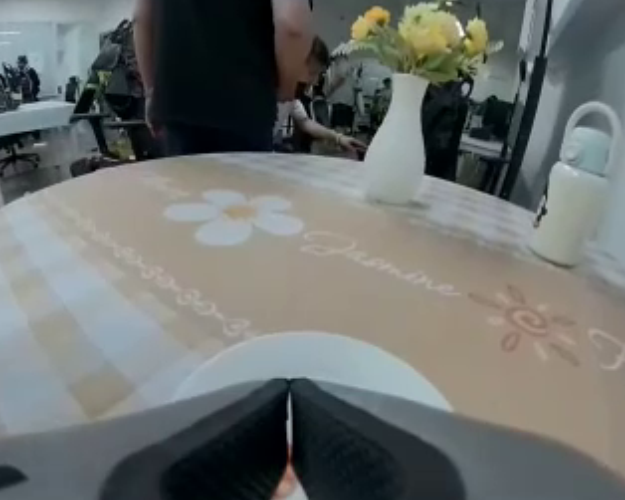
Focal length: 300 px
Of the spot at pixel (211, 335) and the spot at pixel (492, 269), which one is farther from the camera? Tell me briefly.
the spot at pixel (492, 269)
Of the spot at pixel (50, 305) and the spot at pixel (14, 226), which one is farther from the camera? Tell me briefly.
the spot at pixel (14, 226)
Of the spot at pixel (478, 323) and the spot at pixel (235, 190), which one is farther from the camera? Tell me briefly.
the spot at pixel (235, 190)
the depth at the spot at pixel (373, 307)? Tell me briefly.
Around 25.1 centimeters.
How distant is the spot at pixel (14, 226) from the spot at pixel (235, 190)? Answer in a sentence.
My estimate is 32.2 centimeters.
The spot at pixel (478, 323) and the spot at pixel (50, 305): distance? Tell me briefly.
Roughly 35.5 centimeters.
